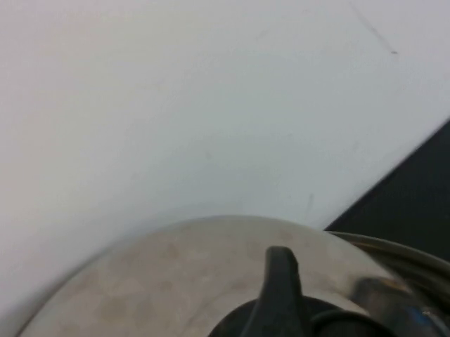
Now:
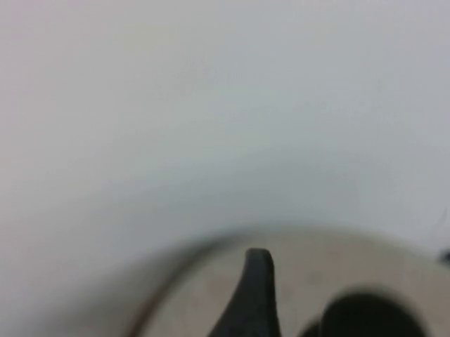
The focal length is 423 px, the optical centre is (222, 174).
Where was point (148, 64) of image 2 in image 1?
out of view
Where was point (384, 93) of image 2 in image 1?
[177, 117]
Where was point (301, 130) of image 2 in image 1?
[94, 191]
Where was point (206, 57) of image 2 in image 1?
out of view
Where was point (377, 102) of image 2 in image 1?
[173, 129]
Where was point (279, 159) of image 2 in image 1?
[82, 232]
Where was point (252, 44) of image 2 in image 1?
out of view
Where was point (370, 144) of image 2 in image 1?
[186, 174]
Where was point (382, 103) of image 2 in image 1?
[180, 129]
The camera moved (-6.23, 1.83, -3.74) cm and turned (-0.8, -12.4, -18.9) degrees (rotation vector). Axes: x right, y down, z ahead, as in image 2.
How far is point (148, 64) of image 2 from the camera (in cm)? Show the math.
Same point in image 1: out of view, so can't triangulate
Depth by eye ~ 20.6 cm
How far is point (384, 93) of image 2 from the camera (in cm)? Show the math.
Same point in image 1: (177, 117)
Lens distortion: small
Without the rotation = (177, 117) rotated by (0.8, 12.4, 18.9) degrees = (289, 114)
Shift in x = 289 - 384 = -95 px
Pixels from centre = 289 - 222 = 67 px
Depth = (focal length * move right - pixels from centre * move ahead) / shift = (423 * (-6.23) - 67 * (-3.74)) / (-95) = (-2635.29 - (-250.58)) / (-95) = -2384.71 / (-95) = 25.1 cm
